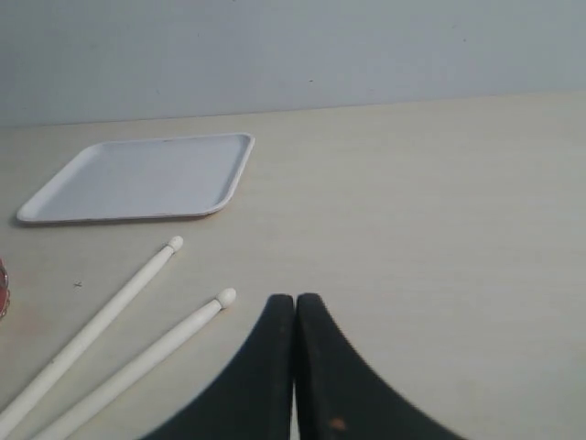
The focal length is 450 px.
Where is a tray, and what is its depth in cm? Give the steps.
Pixel: (178, 176)
Endpoints: (44, 186), (241, 172)
Apparent size = √((241 − 44)² + (186 − 172)²) = 197 px
True size ≈ 26.5 cm
Depth = focal length × true size / apparent size = 450 × 26.5 / 197 = 60.5 cm
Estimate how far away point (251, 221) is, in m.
0.475
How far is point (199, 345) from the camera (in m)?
0.349
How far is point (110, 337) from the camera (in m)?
0.368
